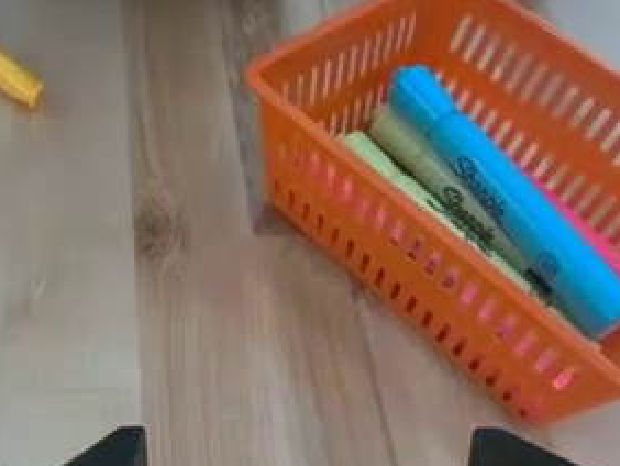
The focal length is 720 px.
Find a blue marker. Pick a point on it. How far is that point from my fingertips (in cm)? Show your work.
Where the fingertips would meet: at (312, 450), depth ≈ 10.9 cm
Blue marker: at (599, 300), depth ≈ 22.3 cm
Ahead = object depth - fingertip depth = 22.3 - 10.9 = 11.4 cm
Right of the fingertips ≈ 10.1 cm
Down from the fingertips ≈ -2.7 cm
Straight-line distance = sqrt(ahead^2 + right^2 + down^2) = sqrt(11.4^2 + 10.1^2 + (-2.7)^2) = 15.5 cm
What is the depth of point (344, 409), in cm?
22.8
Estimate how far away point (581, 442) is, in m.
0.233
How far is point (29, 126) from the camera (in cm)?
27.3
